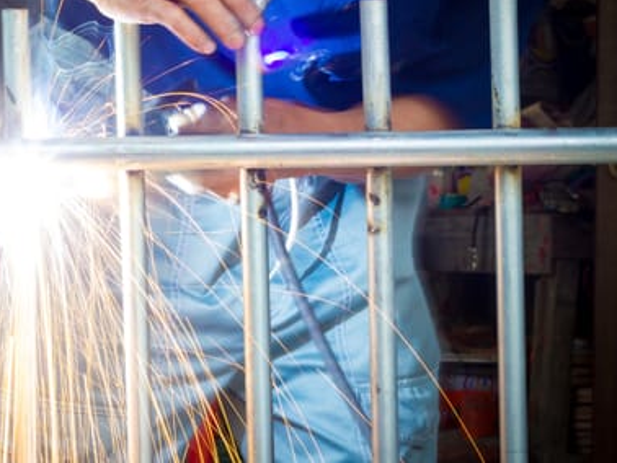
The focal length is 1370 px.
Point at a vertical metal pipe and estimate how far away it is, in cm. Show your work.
Pixel: (17, 74)
Opposite edges: (15, 10), (18, 136)
Size in the image = sqrt((18 - 15)**2 + (136 - 10)**2) = 126 px
Real size ~ 12.5 cm
Distance from the camera = focal length * real size / size in the image = 1370 * 12.5 / 126 = 135.9 cm
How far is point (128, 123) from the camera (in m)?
1.36
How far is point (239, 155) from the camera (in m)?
1.33
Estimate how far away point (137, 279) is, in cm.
137.4
